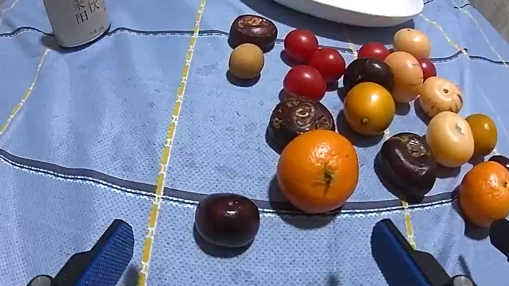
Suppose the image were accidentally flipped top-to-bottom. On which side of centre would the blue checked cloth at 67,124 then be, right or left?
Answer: left
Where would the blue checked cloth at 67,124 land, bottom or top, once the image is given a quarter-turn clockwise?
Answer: top
